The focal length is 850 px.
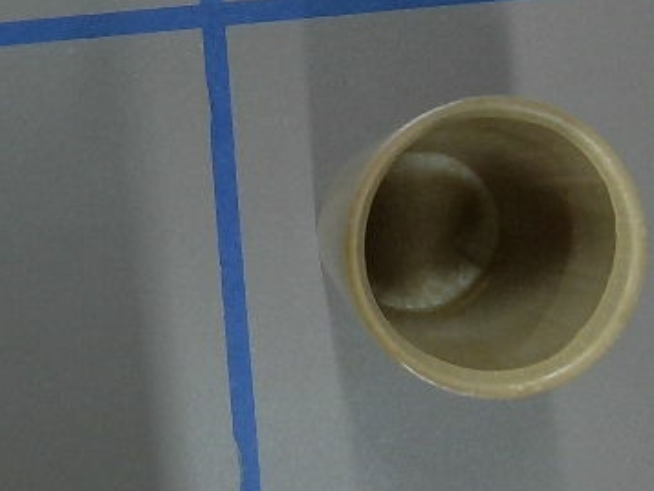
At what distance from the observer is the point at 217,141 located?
0.357 meters

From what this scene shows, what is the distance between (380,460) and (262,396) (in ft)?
0.185

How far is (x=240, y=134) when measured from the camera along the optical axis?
35.7 centimetres

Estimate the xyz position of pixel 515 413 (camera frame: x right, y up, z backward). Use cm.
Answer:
(7.9, -7.0, -37.4)

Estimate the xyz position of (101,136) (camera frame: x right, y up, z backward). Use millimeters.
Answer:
(-96, 47, -353)

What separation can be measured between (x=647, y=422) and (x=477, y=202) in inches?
4.66

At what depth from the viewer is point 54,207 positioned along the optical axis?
35.4cm

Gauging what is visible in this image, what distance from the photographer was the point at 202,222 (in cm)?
35.9

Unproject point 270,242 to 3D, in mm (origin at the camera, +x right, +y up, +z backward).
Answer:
(-24, 1, -361)

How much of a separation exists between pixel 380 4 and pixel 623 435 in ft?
0.683

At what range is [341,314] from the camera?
0.366m

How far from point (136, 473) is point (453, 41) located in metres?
0.228

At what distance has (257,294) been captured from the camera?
36.3 centimetres

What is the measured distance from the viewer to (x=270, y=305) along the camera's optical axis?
1.192 feet

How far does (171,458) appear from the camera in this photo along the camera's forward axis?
1.199 feet

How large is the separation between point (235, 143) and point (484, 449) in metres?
0.167

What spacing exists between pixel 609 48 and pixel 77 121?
22.6 cm

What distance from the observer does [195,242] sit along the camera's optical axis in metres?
0.359
